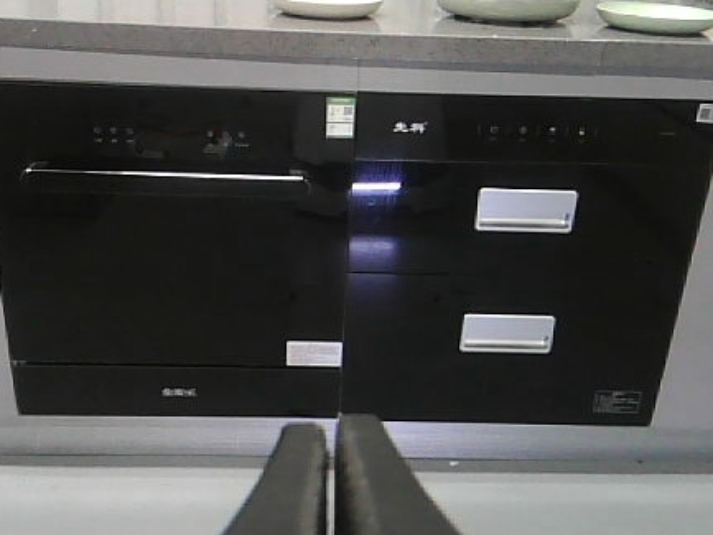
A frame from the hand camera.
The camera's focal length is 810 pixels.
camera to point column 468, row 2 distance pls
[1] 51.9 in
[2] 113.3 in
1
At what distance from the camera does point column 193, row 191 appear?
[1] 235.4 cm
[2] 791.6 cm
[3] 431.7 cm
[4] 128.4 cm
4
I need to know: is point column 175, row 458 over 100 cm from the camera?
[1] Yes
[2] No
1
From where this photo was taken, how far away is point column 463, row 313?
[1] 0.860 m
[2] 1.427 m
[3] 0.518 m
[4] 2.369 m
2
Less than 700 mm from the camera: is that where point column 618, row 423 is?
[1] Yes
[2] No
2
